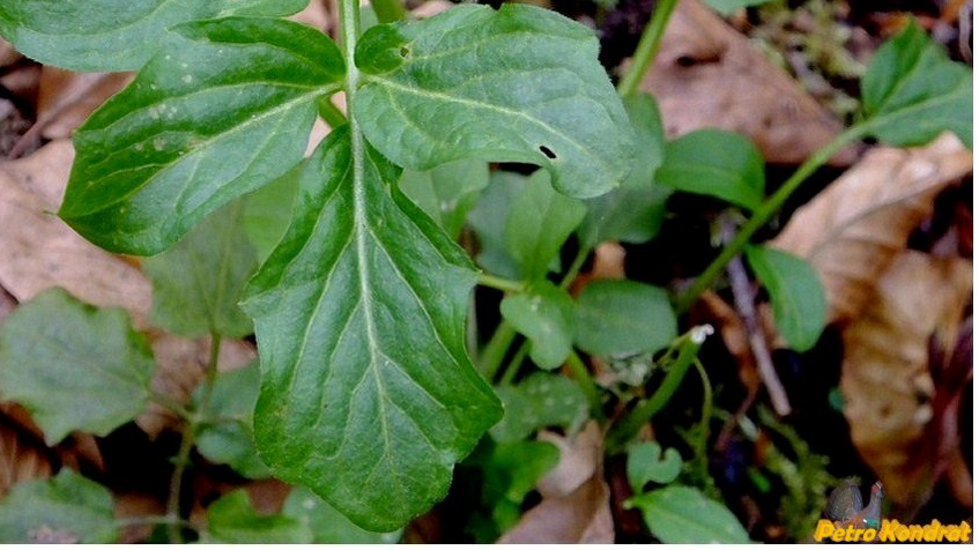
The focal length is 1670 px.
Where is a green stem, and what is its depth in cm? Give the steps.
Pixel: (765, 216)
Edge pixels: (675, 307), (858, 124)
Size in pixels = √((858 - 675)² + (307 - 124)²) = 259 px
True size ≈ 4.1 cm
Distance from the camera = focal length · true size / size in pixels = 1670 · 4.1 / 259 = 26.4 cm
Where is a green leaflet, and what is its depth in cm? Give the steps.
Pixel: (364, 343)
Edge pixels: (342, 131), (385, 528)
Size in pixels = √((385 - 342)² + (528 - 131)²) = 399 px
True size ≈ 4.7 cm
Distance from the camera = focal length · true size / size in pixels = 1670 · 4.7 / 399 = 19.7 cm
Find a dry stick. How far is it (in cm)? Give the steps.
Pixel: (756, 336)
Edge pixels: (732, 259), (783, 416)
Size in pixels = √((783 - 732)² + (416 - 259)²) = 165 px
True size ≈ 2.7 cm
Distance from the camera = focal length · true size / size in pixels = 1670 · 2.7 / 165 = 27.3 cm
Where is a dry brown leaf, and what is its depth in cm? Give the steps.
Pixel: (903, 370)
Edge pixels: (885, 492), (919, 253)
Size in pixels = √((919 - 885)² + (492 - 253)²) = 241 px
True size ≈ 4.0 cm
Distance from the camera = focal length · true size / size in pixels = 1670 · 4.0 / 241 = 27.7 cm
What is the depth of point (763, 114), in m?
0.29
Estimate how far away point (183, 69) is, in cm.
19.0
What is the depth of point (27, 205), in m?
0.26
